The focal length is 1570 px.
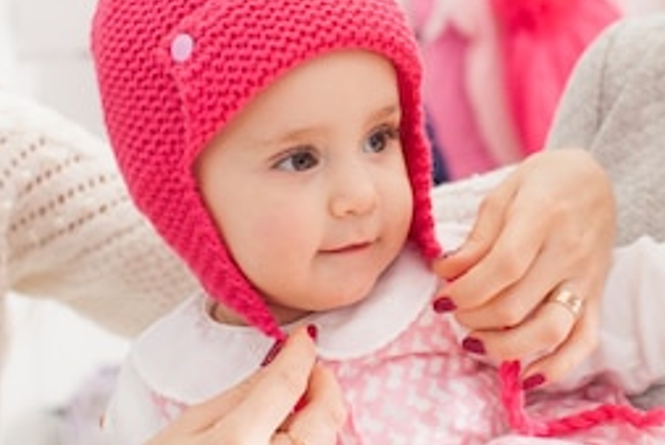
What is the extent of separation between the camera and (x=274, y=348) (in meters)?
1.17

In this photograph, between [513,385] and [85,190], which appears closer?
[513,385]

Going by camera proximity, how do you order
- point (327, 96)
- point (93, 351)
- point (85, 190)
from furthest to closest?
point (93, 351) > point (85, 190) > point (327, 96)

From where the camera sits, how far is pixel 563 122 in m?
1.50

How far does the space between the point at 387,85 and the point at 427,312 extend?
18 cm

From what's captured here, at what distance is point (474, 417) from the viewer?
1.17m

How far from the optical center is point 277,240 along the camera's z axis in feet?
3.60

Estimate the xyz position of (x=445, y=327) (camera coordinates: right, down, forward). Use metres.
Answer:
(0.09, 0.08, 1.19)

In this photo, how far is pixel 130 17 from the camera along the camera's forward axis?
114 cm

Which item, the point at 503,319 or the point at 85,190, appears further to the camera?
the point at 85,190

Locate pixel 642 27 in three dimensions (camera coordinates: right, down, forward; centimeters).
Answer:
(29, -18, 146)

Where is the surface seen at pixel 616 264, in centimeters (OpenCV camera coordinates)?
(23, 3, 126)

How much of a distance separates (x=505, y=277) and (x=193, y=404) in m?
0.26

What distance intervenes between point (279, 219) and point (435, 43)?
1.77 metres

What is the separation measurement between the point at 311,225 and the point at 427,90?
66.0 inches

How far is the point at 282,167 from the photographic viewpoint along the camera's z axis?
1104 millimetres

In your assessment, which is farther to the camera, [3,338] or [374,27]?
[3,338]

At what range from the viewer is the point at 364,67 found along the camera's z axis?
1109mm

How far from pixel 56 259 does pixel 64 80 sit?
1.07 m

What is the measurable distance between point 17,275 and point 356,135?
0.60 m

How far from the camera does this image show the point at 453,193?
1453 millimetres

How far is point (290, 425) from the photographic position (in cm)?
110

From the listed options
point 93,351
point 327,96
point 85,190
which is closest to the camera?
point 327,96
